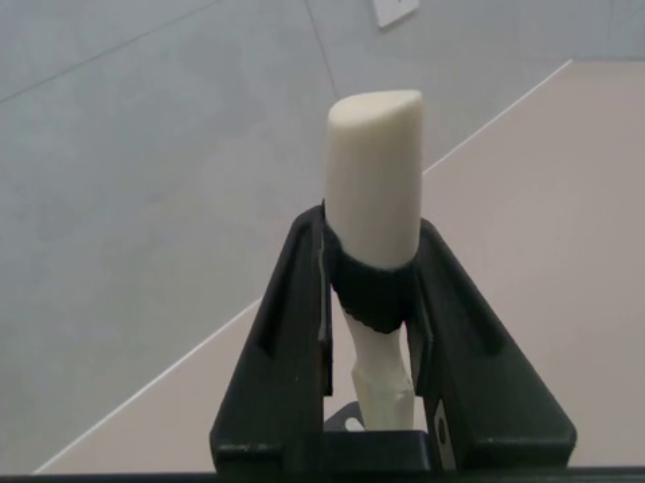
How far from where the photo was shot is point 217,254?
642 millimetres

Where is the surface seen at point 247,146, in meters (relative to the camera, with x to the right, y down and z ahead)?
(-0.104, -0.133, 0.615)

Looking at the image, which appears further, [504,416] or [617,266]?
[617,266]

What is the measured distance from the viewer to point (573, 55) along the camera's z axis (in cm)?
102.6

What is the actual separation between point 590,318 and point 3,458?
0.755 meters

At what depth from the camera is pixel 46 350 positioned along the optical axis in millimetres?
546

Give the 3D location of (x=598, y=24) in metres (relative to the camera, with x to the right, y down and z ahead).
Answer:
(0.653, -0.513, 1.011)

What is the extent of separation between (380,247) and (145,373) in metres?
0.642

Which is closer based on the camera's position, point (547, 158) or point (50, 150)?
point (50, 150)

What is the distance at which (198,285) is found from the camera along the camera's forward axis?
2.099 ft

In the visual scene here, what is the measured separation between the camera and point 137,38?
0.494m

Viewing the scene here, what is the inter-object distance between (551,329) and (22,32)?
0.657m

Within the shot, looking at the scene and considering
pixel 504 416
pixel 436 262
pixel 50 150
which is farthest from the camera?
pixel 50 150

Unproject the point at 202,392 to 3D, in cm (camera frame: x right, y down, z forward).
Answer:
(-16.8, 21.1, 61.1)

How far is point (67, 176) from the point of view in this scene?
498 millimetres

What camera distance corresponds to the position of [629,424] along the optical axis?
0.405 meters

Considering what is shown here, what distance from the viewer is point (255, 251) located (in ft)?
2.229

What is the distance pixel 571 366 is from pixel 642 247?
23.5 cm

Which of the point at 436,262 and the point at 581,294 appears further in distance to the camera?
the point at 581,294

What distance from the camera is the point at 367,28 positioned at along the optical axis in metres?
0.665

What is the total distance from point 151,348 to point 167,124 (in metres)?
0.315

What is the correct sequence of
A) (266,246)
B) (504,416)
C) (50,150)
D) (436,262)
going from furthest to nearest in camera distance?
1. (266,246)
2. (50,150)
3. (436,262)
4. (504,416)

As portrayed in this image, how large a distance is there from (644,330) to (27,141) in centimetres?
70.6
